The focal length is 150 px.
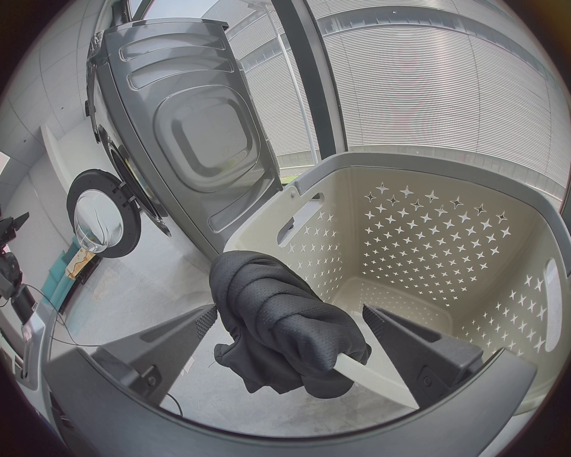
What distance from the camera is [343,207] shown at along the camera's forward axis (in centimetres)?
27.4

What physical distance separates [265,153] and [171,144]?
0.298 metres

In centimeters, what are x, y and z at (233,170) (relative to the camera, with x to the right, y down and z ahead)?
(-14.3, -15.7, 38.9)

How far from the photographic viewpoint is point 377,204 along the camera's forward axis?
0.249 m

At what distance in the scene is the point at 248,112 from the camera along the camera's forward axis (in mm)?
394

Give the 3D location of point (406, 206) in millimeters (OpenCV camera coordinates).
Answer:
(199, -35, 213)

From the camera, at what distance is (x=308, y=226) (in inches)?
9.18

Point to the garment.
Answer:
[280,320]

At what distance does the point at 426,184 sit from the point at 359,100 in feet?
1.637

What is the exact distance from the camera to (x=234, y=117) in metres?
0.358

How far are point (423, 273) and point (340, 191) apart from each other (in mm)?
258

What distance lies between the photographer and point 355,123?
0.516 meters

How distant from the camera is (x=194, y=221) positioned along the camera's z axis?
12.67 inches

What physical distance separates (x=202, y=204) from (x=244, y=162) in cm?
17.4

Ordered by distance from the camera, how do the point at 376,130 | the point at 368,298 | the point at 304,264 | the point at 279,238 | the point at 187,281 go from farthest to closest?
the point at 187,281
the point at 376,130
the point at 368,298
the point at 304,264
the point at 279,238

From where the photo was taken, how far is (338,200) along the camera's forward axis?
0.263 m

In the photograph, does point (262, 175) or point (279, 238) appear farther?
point (262, 175)

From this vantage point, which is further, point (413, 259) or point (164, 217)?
point (164, 217)
